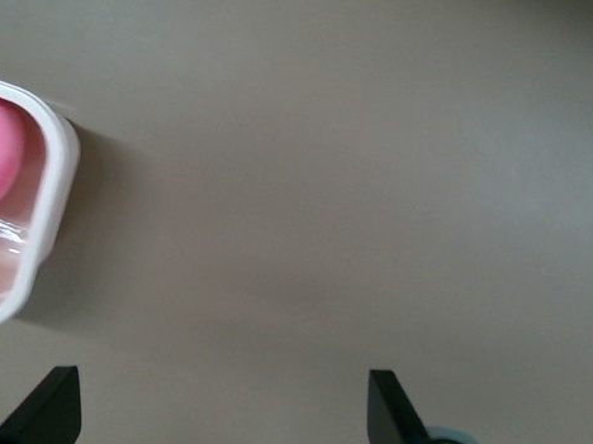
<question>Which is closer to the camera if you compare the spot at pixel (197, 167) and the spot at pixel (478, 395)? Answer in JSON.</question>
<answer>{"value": "spot at pixel (197, 167)"}</answer>
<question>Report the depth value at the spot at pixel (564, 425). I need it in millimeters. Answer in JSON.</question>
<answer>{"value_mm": 711}</answer>
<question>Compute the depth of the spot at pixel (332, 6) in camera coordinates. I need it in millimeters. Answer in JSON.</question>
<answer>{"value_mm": 568}</answer>
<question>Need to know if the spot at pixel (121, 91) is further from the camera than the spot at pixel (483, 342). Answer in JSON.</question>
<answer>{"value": false}</answer>
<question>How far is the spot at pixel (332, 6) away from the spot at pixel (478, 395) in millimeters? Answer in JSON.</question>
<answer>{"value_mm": 539}</answer>
